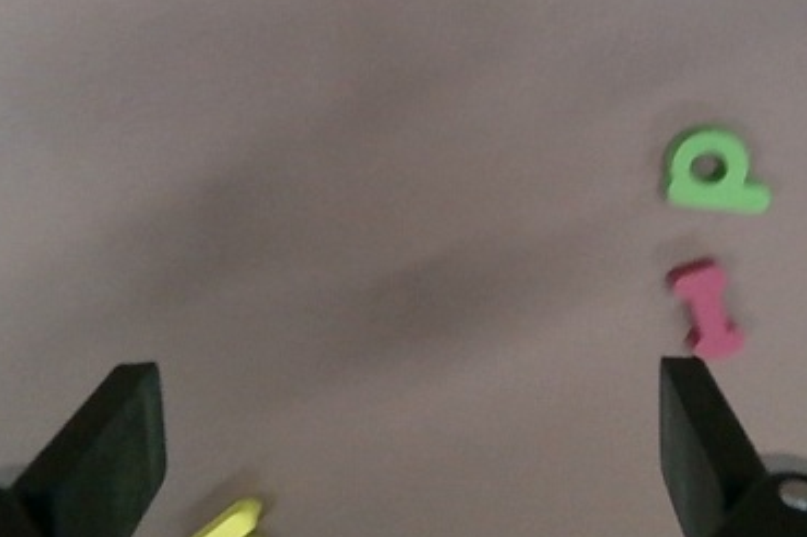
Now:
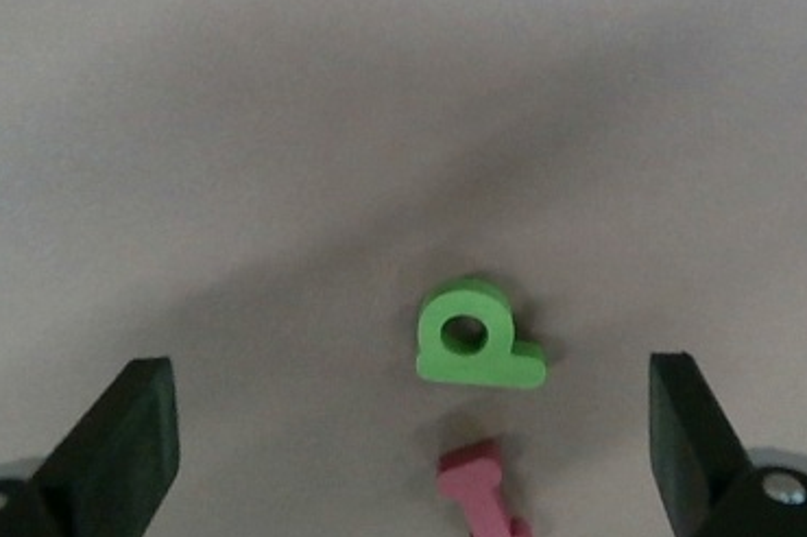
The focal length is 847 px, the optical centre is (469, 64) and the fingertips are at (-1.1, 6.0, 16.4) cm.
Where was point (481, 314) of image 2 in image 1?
[722, 152]
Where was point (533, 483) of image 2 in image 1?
[747, 290]
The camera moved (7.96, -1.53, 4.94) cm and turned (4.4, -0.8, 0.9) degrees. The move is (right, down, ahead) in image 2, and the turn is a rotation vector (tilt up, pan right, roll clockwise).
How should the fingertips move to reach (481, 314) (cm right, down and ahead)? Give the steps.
Same point in image 1: (722, 152)
Lens distortion: small
Corrected for the turn = (722, 152) rotated by (-4.4, 0.8, -0.9) degrees = (740, 215)
Shift in x = 740 − 481 = 259 px
Pixels from centre = 740 − 469 = 271 px
Depth = (focal length × move right − pixels from centre × move ahead) ÷ shift = (847 × 7.96 − 271 × 4.94) ÷ 259 = (6742.12 − 1338.74) ÷ 259 = 5403.38 ÷ 259 = 20.9 cm
Right of the camera = (x − centre x) × depth ÷ focal length = (481 − 469) × 20.9 ÷ 847 = 0.3 cm
Down from the camera = (y − centre y) × depth ÷ focal length = (314 − 64) × 20.9 ÷ 847 = 6.2 cm
Offset = (right, down, depth) − fingertips = (0.3, 6.2, 20.9) − (-1.1, 6.0, 16.4) = (1.4, 0.2, 4.5) cm
If I closed now, would that point be between the fingertips? no
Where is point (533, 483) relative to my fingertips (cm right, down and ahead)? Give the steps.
Same point in image 1: (747, 290)
Lens distortion: small
Corrected for the turn = (747, 290) rotated by (-4.4, 0.8, -0.9) degrees = (771, 358)
Shift in x = 771 − 533 = 238 px
Pixels from centre = 771 − 469 = 302 px
Depth = (focal length × move right − pixels from centre × move ahead) ÷ shift = (847 × 7.96 − 302 × 4.94) ÷ 238 = (6742.12 − 1491.88) ÷ 238 = 5250.24 ÷ 238 = 22.1 cm
Right of the camera = (x − centre x) × depth ÷ focal length = (533 − 469) × 22.1 ÷ 847 = 1.7 cm
Down from the camera = (y − centre y) × depth ÷ focal length = (483 − 64) × 22.1 ÷ 847 = 10.9 cm
Offset = (right, down, depth) − fingertips = (1.7, 10.9, 22.1) − (-1.1, 6.0, 16.4) = (2.8, 4.9, 5.7) cm
If I closed now, would that point be between the fingertips? no
